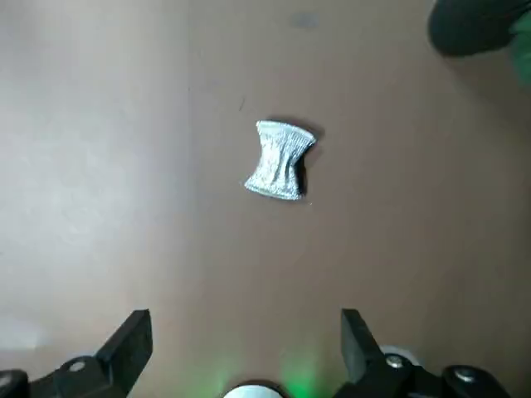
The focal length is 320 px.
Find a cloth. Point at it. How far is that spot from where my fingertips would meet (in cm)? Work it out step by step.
Where the fingertips would meet: pixel (249, 312), depth ≈ 15.6 cm
Cloth: pixel (280, 160), depth ≈ 51.1 cm
Ahead = object depth - fingertip depth = 51.1 - 15.6 = 35.5 cm
Right of the fingertips ≈ 3.1 cm
Down from the fingertips ≈ -11.8 cm
Total distance = sqrt(ahead^2 + right^2 + down^2) = sqrt(35.5^2 + 3.1^2 + (-11.8)^2) = 37.5 cm
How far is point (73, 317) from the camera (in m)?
0.63
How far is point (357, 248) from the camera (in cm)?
57.4
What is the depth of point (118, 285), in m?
0.61
